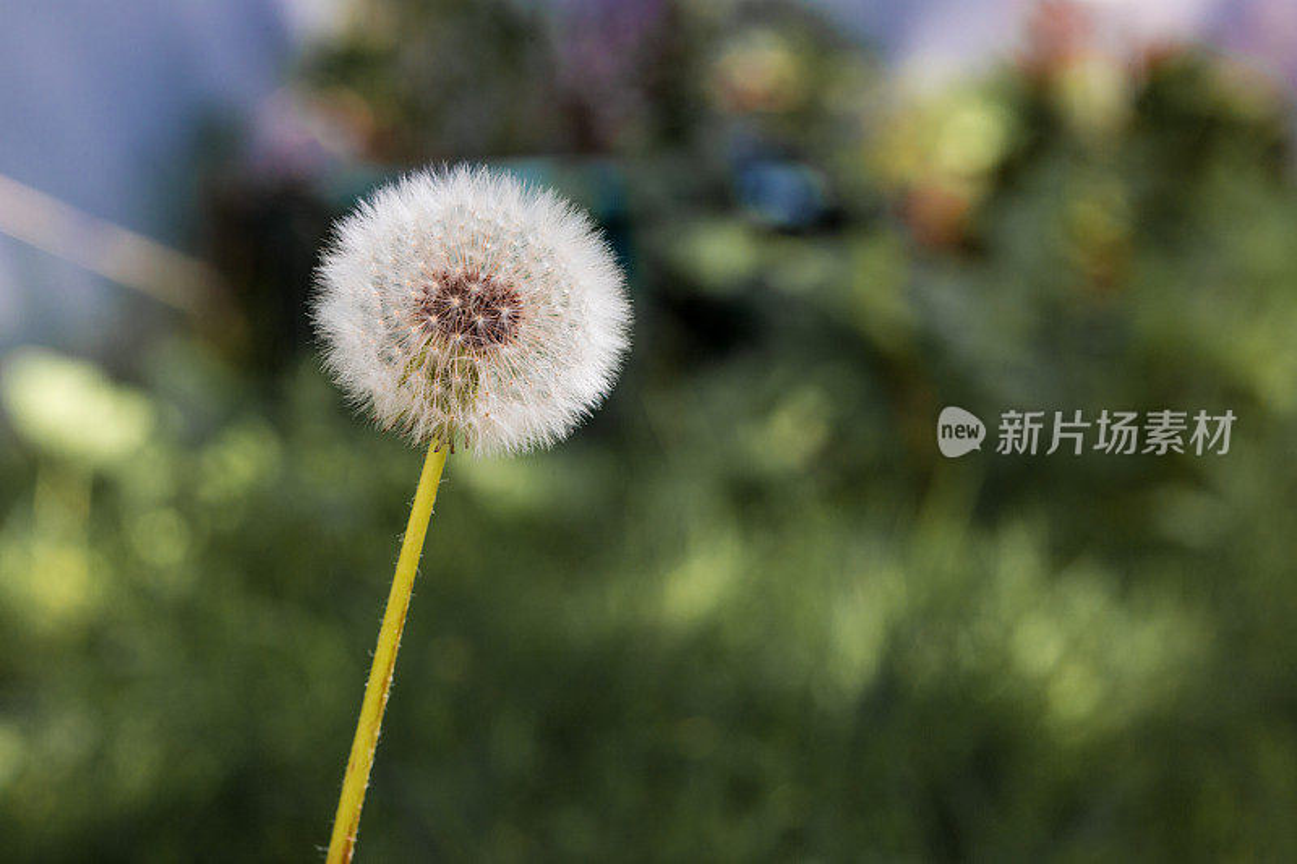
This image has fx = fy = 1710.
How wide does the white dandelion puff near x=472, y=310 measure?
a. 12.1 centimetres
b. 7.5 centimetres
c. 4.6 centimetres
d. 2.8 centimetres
c
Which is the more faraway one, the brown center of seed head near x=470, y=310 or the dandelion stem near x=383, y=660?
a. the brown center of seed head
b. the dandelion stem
a
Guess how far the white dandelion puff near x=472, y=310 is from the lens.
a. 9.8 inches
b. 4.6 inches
a
